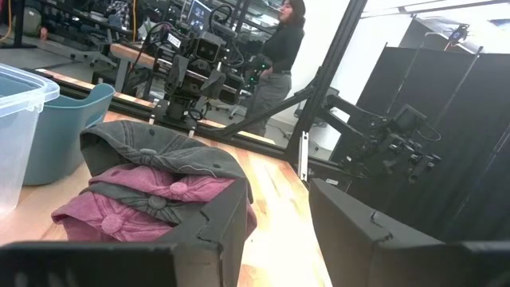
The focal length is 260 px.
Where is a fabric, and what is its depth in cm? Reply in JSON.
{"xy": [115, 220], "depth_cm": 22.8}
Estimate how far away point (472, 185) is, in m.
1.712
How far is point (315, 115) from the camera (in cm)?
74.8
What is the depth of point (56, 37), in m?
3.822
